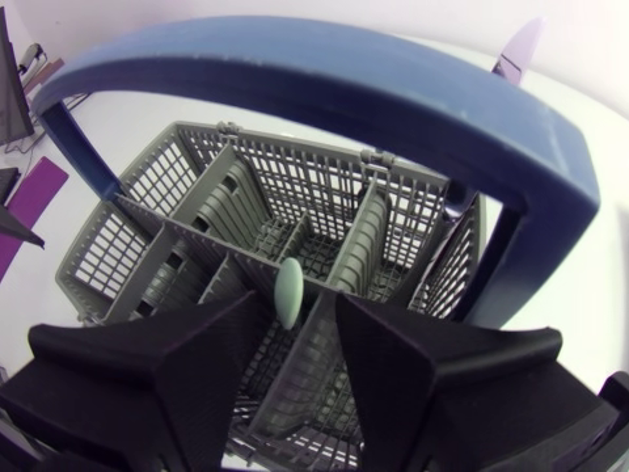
The point at (190, 138) appears at a camera distance of 20 centimeters.
From the lens, the upright pale green utensil handle at (288, 291) is about 10 centimeters away.
Taking the point at (372, 155) as the reference, the point at (160, 146) is farther away by 4 centimeters.
